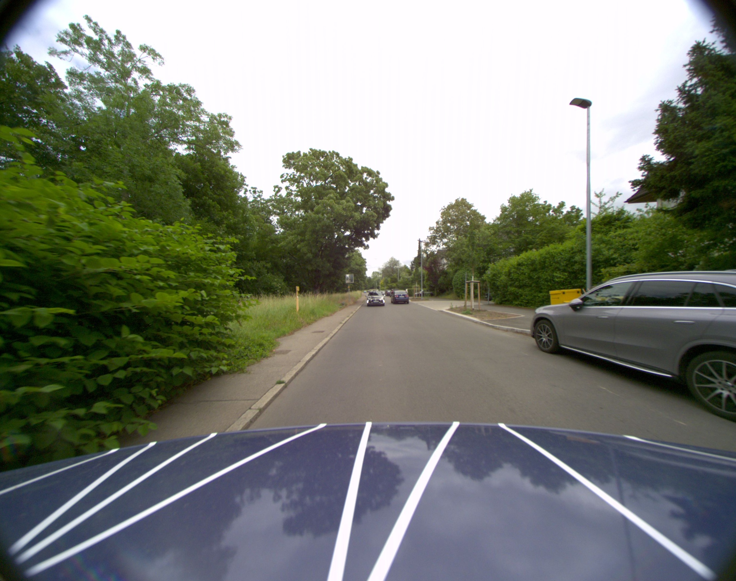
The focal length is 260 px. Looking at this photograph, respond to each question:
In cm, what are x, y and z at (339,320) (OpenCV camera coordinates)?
(-161, 144, 1396)

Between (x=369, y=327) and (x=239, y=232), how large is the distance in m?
17.0

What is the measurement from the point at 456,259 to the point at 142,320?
3178 centimetres

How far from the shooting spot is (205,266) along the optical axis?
3.79 m

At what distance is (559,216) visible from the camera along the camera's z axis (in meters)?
29.9

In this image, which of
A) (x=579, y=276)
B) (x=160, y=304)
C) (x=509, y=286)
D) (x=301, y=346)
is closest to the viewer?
(x=160, y=304)

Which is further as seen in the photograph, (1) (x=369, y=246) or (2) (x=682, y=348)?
(1) (x=369, y=246)

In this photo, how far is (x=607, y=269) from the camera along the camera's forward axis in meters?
10.9

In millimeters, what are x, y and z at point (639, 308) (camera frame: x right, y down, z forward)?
(4025, 222, 3849)

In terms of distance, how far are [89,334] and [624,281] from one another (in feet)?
41.3

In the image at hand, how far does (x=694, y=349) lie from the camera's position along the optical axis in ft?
9.79

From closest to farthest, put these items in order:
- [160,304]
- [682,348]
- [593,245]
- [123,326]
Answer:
[123,326], [160,304], [682,348], [593,245]

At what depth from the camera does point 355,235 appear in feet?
101

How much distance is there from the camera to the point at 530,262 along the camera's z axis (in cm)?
1629

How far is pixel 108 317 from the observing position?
236 cm

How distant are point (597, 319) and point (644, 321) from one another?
2.65ft

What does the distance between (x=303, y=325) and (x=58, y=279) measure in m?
9.00

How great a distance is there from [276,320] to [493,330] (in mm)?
8095

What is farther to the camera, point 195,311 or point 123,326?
point 195,311

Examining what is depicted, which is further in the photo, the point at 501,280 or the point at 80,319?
the point at 501,280

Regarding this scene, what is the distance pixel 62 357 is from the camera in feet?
7.92

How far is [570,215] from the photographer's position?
27.7 meters

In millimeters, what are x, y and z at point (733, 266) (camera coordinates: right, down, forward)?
(8162, -611, 5797)
